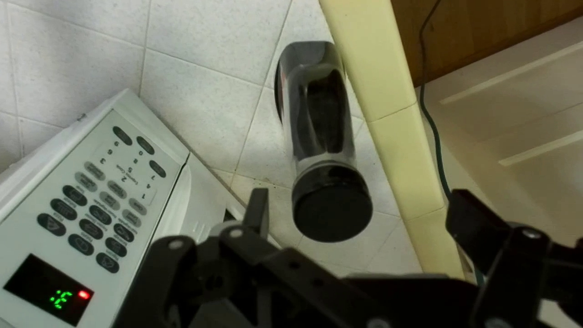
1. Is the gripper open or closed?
The gripper is open.
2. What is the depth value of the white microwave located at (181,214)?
The white microwave located at (181,214) lies at roughly 10 in from the camera.
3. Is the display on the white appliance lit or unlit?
Lit.
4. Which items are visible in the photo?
The photo shows a dark container with a black lid, a white appliance with a keypad and a display, white tiles with a yellow tiled edge, a dark cable, and a black gripper.
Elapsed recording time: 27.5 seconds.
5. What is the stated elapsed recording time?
The stated elapsed recording time is 27.5 seconds.
